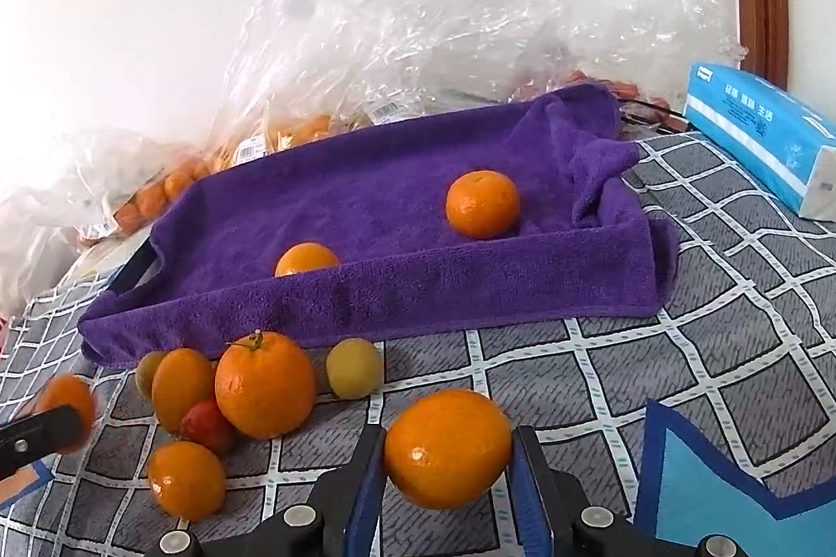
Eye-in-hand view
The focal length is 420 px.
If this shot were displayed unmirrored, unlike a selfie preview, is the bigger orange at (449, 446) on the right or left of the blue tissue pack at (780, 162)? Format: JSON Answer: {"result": "left"}
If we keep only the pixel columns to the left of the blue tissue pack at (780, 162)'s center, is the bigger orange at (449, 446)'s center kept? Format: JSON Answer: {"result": "yes"}
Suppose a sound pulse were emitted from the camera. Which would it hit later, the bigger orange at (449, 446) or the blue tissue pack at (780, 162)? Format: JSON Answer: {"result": "the blue tissue pack"}
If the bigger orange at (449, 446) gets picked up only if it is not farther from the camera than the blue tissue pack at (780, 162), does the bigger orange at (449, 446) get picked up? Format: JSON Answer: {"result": "yes"}
